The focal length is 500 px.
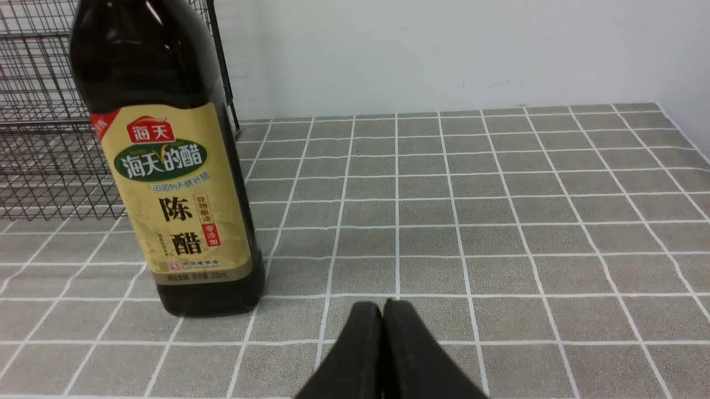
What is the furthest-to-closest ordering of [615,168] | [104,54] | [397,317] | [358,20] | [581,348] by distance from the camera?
[358,20] > [615,168] > [581,348] > [104,54] > [397,317]

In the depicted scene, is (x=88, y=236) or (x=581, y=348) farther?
(x=88, y=236)

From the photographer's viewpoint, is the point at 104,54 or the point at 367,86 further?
the point at 367,86

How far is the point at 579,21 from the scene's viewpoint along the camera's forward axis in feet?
1.74

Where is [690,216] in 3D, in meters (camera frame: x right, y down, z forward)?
(0.265, 0.006, 0.413)

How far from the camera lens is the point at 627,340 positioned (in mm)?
315

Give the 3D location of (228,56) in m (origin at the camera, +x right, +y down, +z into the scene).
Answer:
(-0.152, -0.169, 0.560)

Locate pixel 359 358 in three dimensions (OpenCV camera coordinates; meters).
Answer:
(-0.001, 0.026, 0.088)

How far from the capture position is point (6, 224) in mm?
448

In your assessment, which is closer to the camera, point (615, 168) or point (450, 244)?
point (450, 244)

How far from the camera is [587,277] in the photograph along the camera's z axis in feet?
1.18

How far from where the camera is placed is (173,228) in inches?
11.55

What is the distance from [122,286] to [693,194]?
0.47m

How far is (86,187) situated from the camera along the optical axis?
0.49 m

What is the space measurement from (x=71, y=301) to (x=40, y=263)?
0.06 meters

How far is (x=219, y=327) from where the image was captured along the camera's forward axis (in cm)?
33.8

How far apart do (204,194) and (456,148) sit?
304mm

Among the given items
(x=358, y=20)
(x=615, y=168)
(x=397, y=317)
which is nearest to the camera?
(x=397, y=317)

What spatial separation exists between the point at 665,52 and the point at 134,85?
0.54m

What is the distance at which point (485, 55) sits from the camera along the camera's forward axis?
21.82 inches

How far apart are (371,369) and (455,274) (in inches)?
11.50

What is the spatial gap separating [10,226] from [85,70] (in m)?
0.28

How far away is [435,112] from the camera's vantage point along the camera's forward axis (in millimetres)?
590
